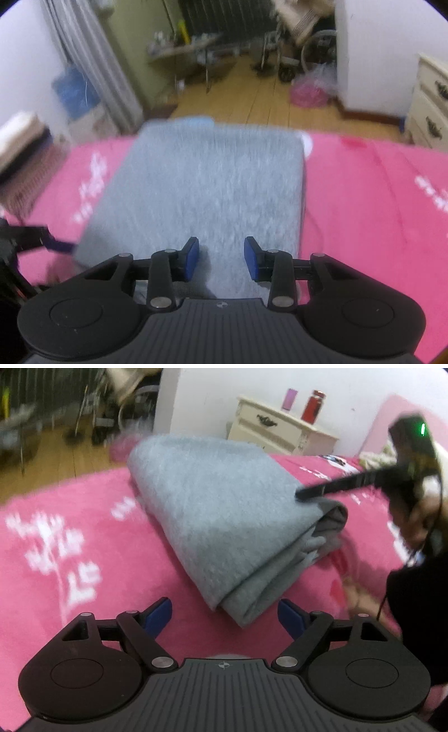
> Tell me the distance between the pink bag seen at column 310, row 92 and point column 77, row 190. Round it. Reply in plain English.
Around 1.31 m.
> Is point column 232, row 283 nearer to the camera than the wooden floor seen at column 266, row 104, or the other way round? Reply in plain English.
Point column 232, row 283 is closer to the camera.
> Are the camera and the pink bag seen at column 310, row 92 separated by more than 2 m? (Y/N)
N
> Is point column 245, row 148 further away from the camera than point column 48, row 185? (Y/N)
N
> What's the camera's distance to the garment seen at column 209, row 182? Round it. Reply in plain English.
Maybe 0.22 m.
> distance from the garment seen at column 209, row 182 to point column 48, row 185? Round it. Reply in plain English.
I'd say 0.49 m.
> how far is point column 295, row 102 from the wooden floor seen at column 266, row 104 in real life
Round it. Reply in plain English.
Approximately 0.21 m.
> distance camera point column 313, row 210
Round it. Reply in plain English.
I'd estimate 0.22 m.
